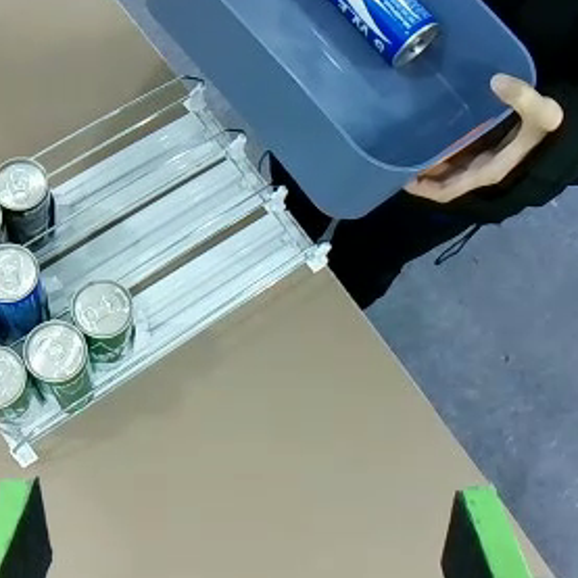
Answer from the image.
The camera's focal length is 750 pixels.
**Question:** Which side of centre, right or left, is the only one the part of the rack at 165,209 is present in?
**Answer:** Left.

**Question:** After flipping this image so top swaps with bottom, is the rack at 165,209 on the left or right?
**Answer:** Left.

